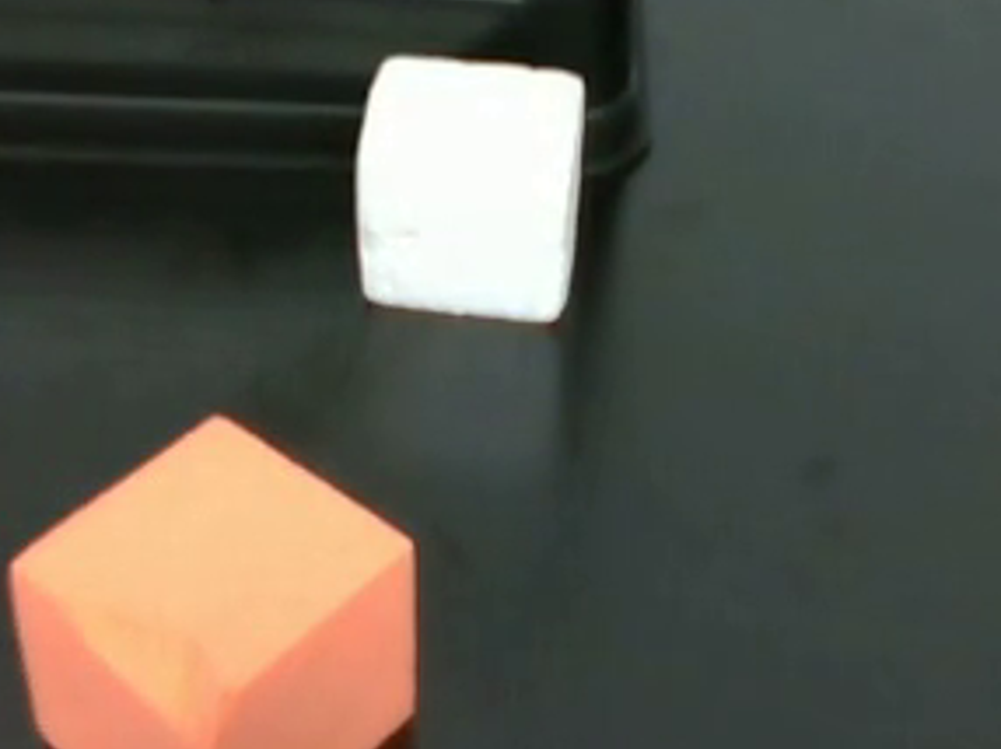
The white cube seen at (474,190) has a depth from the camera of 0.381 meters.
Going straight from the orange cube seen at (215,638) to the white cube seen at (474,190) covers 0.124 meters.
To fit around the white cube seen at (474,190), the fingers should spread 0.040 meters.
